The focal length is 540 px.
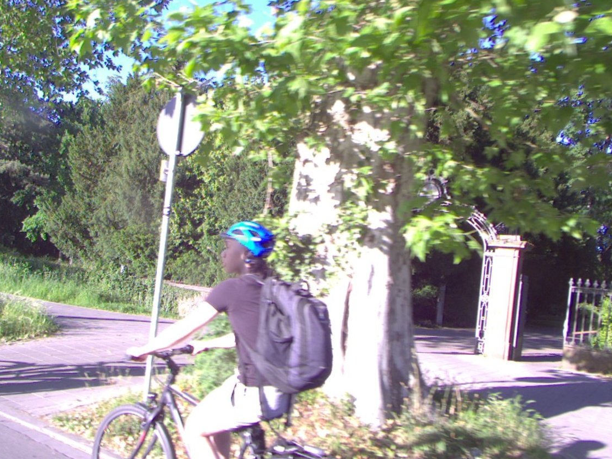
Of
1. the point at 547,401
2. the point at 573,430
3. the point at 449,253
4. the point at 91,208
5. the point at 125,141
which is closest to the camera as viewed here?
the point at 449,253

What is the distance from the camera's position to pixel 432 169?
502 cm

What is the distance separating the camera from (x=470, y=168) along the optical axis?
553cm

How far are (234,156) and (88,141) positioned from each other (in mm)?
40194

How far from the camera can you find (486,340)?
590 inches

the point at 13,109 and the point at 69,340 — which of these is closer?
the point at 69,340

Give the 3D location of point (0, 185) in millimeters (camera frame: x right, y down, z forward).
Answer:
(-36380, -5100, 62389)

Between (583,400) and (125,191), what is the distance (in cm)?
2843

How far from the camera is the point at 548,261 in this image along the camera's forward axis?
3437 centimetres

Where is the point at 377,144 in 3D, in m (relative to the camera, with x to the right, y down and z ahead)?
(0.53, -0.61, 4.24)

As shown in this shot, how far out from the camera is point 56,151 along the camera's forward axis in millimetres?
58808

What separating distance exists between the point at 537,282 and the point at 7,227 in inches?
2225

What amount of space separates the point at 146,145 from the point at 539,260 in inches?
979

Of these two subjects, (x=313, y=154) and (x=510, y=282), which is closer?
(x=313, y=154)

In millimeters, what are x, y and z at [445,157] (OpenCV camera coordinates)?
(1136, -567, 4652)

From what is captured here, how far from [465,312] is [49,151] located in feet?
145

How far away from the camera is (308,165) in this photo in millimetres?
5168

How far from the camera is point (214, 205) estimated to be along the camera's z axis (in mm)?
32404

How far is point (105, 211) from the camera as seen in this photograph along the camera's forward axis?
33.5 meters

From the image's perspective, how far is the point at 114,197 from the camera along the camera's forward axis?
36667 mm

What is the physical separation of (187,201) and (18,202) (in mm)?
40003

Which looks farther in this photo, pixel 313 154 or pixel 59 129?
pixel 59 129

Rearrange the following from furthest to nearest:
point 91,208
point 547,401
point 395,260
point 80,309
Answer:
point 91,208, point 80,309, point 547,401, point 395,260
